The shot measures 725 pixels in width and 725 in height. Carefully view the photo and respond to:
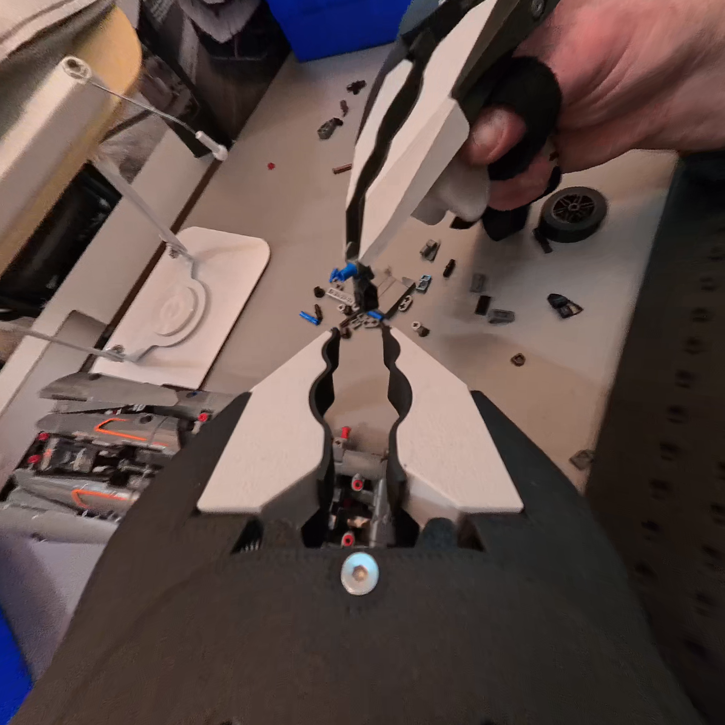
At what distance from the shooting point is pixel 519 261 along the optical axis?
248 millimetres

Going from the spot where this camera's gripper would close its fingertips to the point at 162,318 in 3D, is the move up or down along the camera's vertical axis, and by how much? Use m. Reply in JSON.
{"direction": "up", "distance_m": 0.034}

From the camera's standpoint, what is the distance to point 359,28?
389 millimetres

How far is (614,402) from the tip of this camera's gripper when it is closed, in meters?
0.166

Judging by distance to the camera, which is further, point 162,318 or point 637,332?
point 162,318

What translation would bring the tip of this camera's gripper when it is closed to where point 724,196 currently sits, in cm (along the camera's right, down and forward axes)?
(23.5, -9.2, 4.6)

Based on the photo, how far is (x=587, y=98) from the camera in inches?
5.44

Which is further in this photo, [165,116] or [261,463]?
[165,116]

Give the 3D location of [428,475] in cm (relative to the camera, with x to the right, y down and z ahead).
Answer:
(1.5, 2.6, 6.9)

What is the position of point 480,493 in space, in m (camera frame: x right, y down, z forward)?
(0.025, 0.028, 0.065)

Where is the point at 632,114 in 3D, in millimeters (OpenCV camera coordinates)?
(138, -127, 156)

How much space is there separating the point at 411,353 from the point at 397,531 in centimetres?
12.8

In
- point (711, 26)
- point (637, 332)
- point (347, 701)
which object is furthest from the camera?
point (637, 332)

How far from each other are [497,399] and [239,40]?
21.66 inches

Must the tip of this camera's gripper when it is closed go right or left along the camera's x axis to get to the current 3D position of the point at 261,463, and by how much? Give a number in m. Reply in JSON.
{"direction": "left", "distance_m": 0.024}

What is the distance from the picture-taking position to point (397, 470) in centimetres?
7.1

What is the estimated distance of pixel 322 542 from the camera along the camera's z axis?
0.628 ft

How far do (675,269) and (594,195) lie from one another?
7.9cm

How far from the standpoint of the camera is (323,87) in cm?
41.4

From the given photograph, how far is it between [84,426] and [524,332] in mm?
323

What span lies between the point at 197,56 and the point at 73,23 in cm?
22.1

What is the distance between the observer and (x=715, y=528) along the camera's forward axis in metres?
0.150

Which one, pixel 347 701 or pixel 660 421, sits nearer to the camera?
pixel 347 701

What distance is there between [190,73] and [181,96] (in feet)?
0.098

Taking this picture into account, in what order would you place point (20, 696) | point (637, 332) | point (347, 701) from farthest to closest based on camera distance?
1. point (20, 696)
2. point (637, 332)
3. point (347, 701)

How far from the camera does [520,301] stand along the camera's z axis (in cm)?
23.7

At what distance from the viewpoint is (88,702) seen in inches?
1.48
